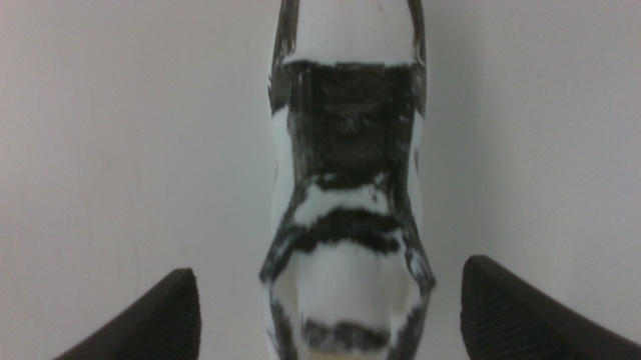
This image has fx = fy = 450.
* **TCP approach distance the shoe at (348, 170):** 2.1cm.
